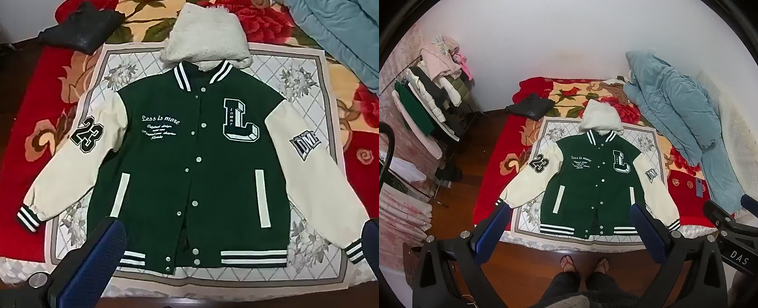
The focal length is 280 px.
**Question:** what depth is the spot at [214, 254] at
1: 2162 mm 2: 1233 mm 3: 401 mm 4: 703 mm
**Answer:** 4

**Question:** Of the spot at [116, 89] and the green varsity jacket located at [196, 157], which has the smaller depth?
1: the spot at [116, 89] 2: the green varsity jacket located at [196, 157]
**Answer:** 2

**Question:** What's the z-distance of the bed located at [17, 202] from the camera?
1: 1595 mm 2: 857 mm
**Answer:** 2

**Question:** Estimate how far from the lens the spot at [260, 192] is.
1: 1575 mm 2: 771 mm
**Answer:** 2

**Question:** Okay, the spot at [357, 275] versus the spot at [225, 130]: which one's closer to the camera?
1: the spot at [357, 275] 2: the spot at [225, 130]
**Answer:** 1

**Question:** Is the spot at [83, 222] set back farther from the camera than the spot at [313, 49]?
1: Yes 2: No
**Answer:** 2

